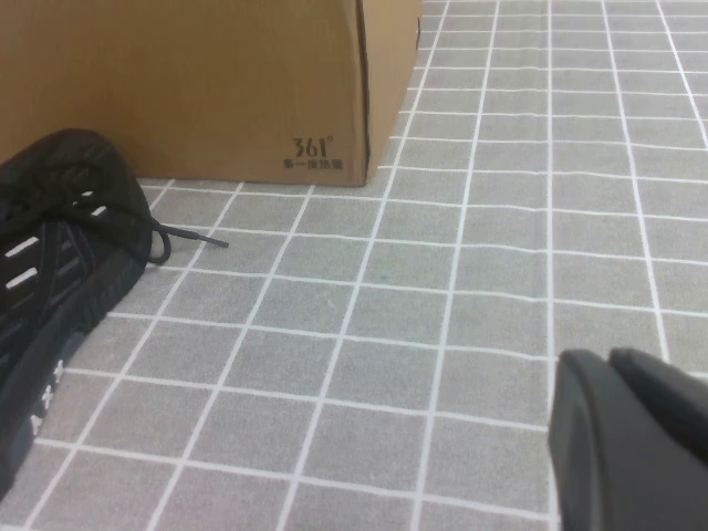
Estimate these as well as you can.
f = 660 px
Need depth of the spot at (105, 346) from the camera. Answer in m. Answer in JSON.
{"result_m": 0.326}
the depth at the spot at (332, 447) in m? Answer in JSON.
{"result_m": 0.271}
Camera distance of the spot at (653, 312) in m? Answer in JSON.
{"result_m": 0.317}
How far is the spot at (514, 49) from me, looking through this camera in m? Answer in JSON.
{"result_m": 0.570}
